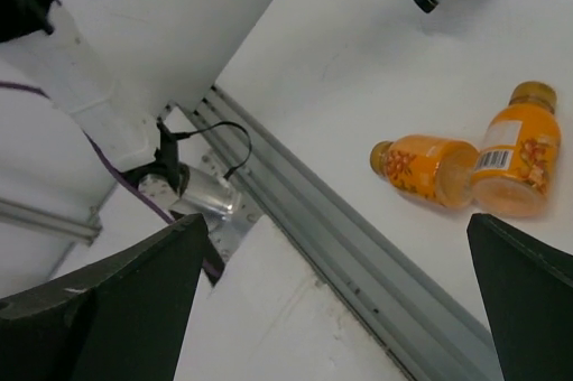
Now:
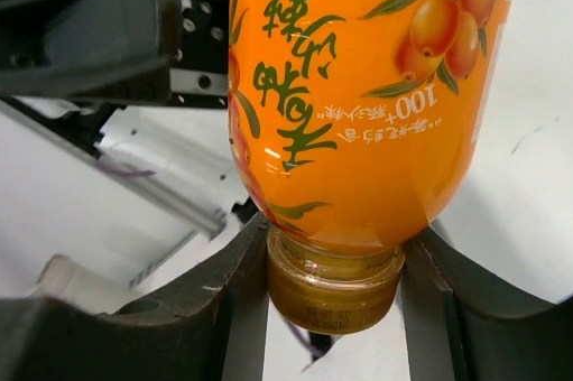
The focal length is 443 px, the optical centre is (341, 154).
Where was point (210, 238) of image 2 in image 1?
[89, 244]
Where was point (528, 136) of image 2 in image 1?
[329, 63]
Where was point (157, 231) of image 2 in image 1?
[29, 259]
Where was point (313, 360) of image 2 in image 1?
[213, 286]
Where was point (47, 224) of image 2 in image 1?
out of view
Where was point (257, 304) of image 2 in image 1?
on the gripper
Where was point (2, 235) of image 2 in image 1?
out of view
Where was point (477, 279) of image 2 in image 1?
on the gripper
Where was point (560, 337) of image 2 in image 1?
on the gripper
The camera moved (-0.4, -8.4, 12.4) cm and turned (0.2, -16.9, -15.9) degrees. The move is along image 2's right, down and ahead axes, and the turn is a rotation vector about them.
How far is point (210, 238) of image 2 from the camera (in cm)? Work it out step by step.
Same point in image 1: (89, 244)
Lens distortion: small
With the camera's turn undone = (89, 244) rotated by (-0.2, 16.9, 15.9) degrees = (227, 188)
Disparity in y = 188 - 238 = -50 px
Pixels from centre = 188 - 154 = 34 px
Depth = (focal length × move down - pixels from centre × move ahead) / disparity = (443 × (-8.4) - 34 × 12.4) / (-50) = (-3721.2 - 421.6) / (-50) = -4142.8 / (-50) = 82.9 cm
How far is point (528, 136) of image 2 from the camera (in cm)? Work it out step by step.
Same point in image 1: (329, 63)
Lens distortion: small
With the camera's turn undone = (329, 63) rotated by (-0.2, 16.9, 15.9) degrees = (488, 79)
Disparity in y = 79 - 136 = -57 px
Pixels from centre = 79 - 154 = -75 px
Depth = (focal length × move down - pixels from centre × move ahead) / disparity = (443 × (-8.4) - (-75) × 12.4) / (-57) = (-3721.2 - (-930)) / (-57) = -2791.2 / (-57) = 49.0 cm
